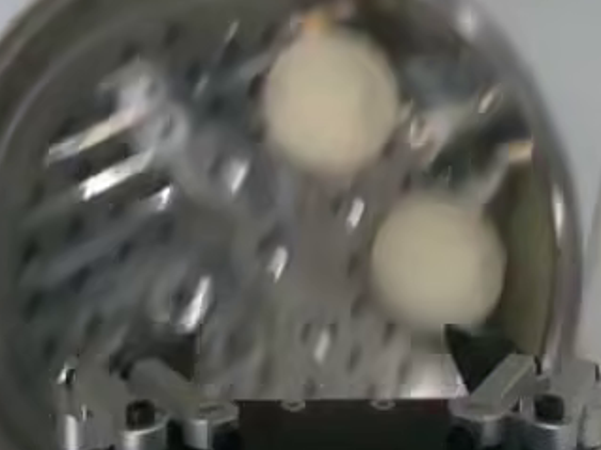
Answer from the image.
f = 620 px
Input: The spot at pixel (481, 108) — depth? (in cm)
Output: approx. 34.1 cm
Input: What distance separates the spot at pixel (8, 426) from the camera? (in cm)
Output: approx. 28.6 cm
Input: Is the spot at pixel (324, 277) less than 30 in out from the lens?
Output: yes
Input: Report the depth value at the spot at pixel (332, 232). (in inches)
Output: approx. 13.9 in
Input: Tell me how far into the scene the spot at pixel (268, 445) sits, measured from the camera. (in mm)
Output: approx. 160 mm
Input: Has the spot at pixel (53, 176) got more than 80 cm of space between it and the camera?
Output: no
